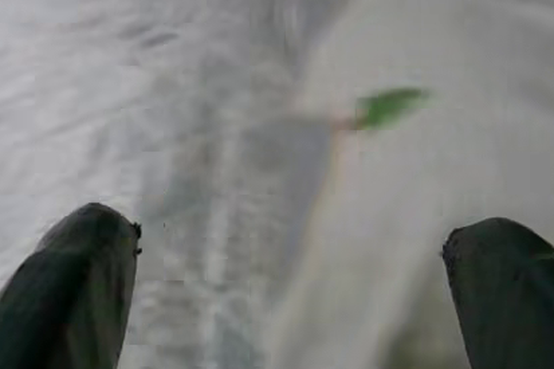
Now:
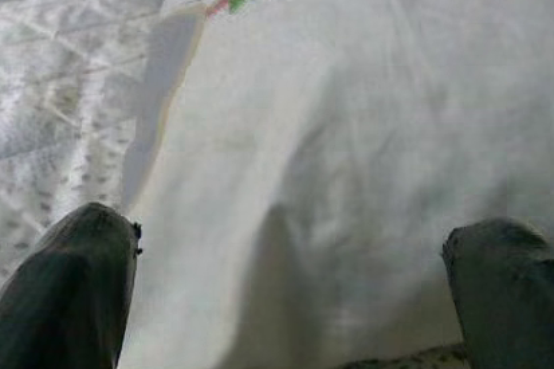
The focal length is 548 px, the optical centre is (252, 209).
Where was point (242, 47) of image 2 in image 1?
[373, 175]
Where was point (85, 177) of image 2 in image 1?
[229, 239]
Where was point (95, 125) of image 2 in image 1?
[235, 184]
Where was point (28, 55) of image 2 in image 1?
[174, 110]
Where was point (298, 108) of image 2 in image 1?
[420, 244]
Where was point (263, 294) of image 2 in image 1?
out of view
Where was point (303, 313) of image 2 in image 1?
out of view
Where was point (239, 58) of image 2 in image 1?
[371, 185]
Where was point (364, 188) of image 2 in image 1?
hidden
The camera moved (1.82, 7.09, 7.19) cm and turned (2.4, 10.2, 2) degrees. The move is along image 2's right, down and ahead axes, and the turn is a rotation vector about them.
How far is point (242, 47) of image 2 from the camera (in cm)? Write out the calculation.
Match in image 1: (373, 175)
Lens distortion: small
Without the rotation = (373, 175) rotated by (-2.4, -10.2, -2) degrees = (273, 196)
Disparity in y = 196 - 47 = 149 px
Pixels from centre = 196 - 209 = -13 px
Depth = (focal length * move down - pixels from centre * move ahead) / disparity = (548 * 7.09 - (-13) * 7.19) / 149 = (3885.32 - (-93.47)) / 149 = 3978.79 / 149 = 26.7 cm
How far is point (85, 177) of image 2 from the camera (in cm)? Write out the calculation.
Match in image 1: (229, 239)
Lens distortion: small
Without the rotation = (229, 239) rotated by (-2.4, -10.2, -2) degrees = (131, 266)
Disparity in y = 266 - 177 = 89 px
Pixels from centre = 266 - 209 = 57 px
Depth = (focal length * move down - pixels from centre * move ahead) / disparity = (548 * 7.09 - 57 * 7.19) / 89 = (3885.32 - 409.83) / 89 = 3475.49 / 89 = 39.1 cm
